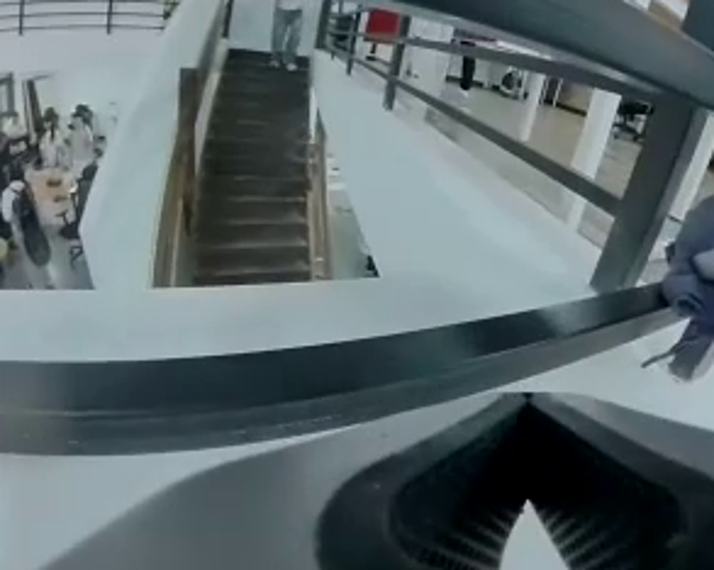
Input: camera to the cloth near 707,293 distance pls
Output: About 0.7 ft.
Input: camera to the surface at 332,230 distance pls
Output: About 11.8 ft.
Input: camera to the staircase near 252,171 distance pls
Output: About 14.2 ft.
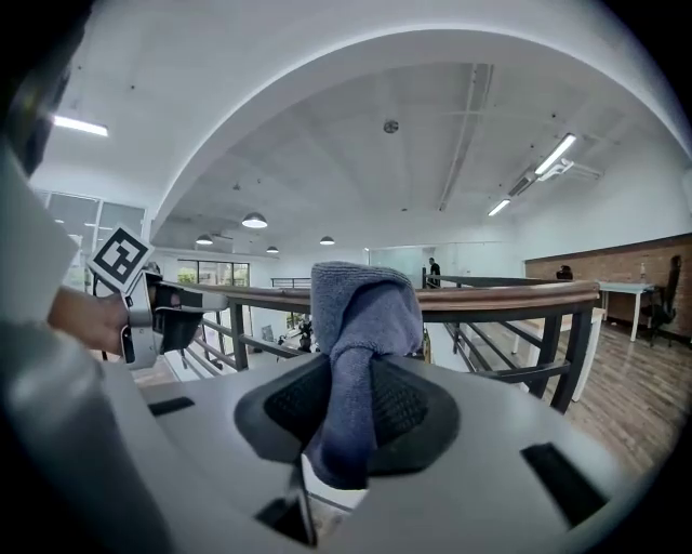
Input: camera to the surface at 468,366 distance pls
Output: About 3.6 ft.
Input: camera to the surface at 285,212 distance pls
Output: About 19.1 ft.
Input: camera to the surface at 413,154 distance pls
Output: About 9.7 ft.
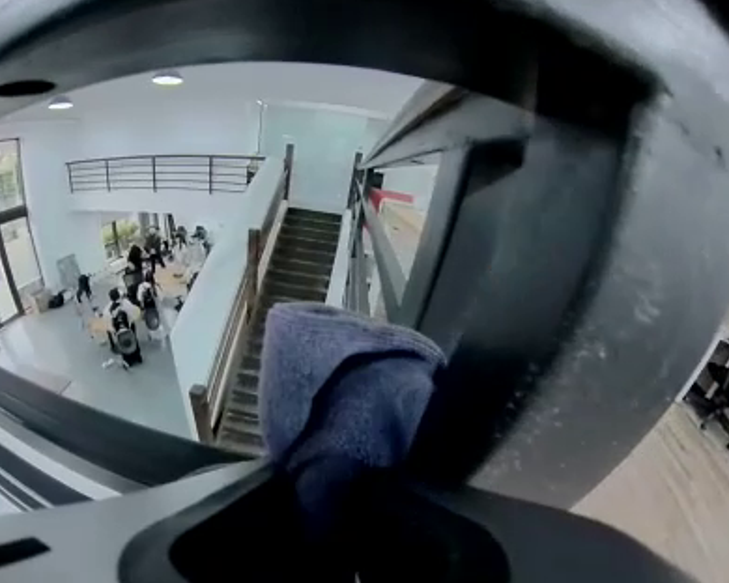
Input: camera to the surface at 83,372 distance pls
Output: About 11.7 ft.
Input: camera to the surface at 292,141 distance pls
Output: About 21.8 ft.
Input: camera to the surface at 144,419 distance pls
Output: About 10.8 ft.
